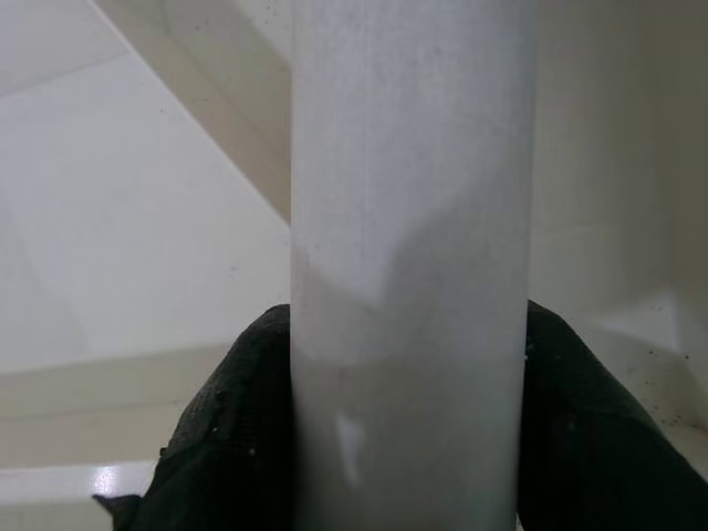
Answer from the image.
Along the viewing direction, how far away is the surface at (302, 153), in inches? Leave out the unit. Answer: 3
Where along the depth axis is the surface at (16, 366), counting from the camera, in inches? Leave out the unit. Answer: 9
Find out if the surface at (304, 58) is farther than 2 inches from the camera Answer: yes
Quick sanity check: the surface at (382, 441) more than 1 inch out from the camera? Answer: yes
